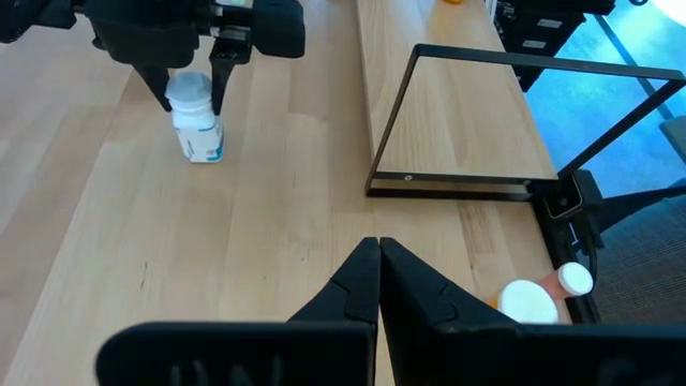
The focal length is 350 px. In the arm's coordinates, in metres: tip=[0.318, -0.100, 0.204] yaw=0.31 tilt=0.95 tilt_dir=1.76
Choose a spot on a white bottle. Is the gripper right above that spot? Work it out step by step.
White bottle: at (198, 124)
Going straight down, the gripper lands at: (316, 362)
Gap right in the picture ≈ -0.122 m
Gap up in the picture ≈ 0.181 m
Picture right, in the arm's axes = (cos(yaw), sin(yaw)) = (cos(0.31), sin(0.31)) = (0.952, 0.305)
Picture up, in the arm's axes = (-sin(yaw), cos(yaw)) = (-0.305, 0.952)
Move = gap right × picture right + gap up × picture up = -0.122 × (0.952, 0.305) + 0.181 × (-0.305, 0.952) = (-0.171, 0.135) m
Target = tip + move = (0.318, -0.100) + (-0.171, 0.135) = (0.147, 0.035) m
Distance to move = √((-0.171)² + 0.135²) = 0.218 m
Lined up (within 0.02 m)? 0.218 ≥ 0.02, so no
